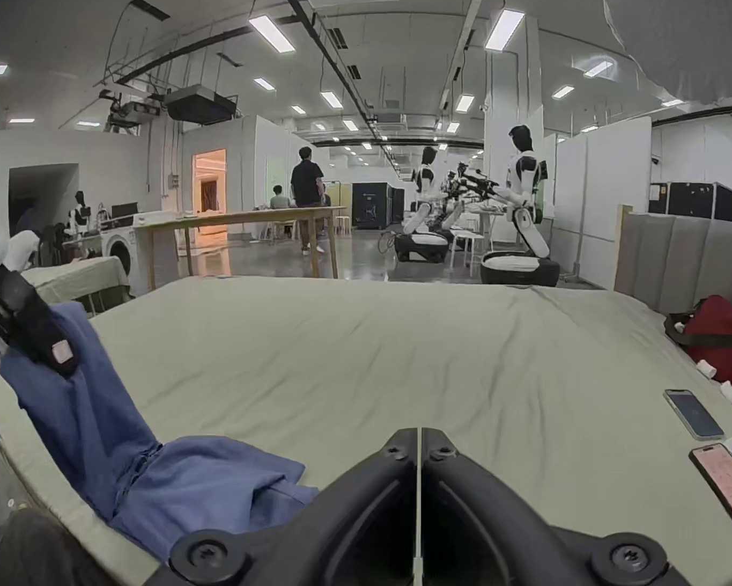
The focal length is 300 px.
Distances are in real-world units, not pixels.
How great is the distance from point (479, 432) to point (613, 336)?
1.760ft

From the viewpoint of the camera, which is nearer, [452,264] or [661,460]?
[661,460]

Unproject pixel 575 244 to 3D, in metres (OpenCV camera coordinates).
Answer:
(2.405, -0.596, 2.930)

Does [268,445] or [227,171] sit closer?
[268,445]

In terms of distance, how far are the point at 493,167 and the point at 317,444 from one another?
6.112 metres

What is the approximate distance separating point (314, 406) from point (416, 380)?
176 mm

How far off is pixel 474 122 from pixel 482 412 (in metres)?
8.395

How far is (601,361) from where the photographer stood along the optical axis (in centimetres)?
48.5

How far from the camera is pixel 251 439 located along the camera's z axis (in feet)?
1.176

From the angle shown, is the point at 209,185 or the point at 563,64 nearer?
the point at 563,64

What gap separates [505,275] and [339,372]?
2.222m

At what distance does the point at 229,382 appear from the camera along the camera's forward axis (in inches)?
19.42

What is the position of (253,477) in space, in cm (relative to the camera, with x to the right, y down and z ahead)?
(-13.0, 19.6, 28.1)

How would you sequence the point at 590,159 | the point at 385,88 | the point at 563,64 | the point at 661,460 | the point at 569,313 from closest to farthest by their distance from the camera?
the point at 661,460, the point at 569,313, the point at 590,159, the point at 563,64, the point at 385,88

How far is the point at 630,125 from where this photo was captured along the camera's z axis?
1761 millimetres

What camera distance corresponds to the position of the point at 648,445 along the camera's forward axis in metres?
0.254

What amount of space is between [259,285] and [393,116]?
801.0 centimetres

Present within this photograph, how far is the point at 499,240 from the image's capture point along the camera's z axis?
16.667 ft

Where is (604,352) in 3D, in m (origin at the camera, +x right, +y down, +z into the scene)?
(0.518, 0.131, 0.519)

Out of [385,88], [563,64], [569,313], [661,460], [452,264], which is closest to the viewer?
[661,460]

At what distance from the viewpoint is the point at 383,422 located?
0.392 meters

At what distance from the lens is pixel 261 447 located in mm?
346

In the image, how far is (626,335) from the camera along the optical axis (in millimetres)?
582
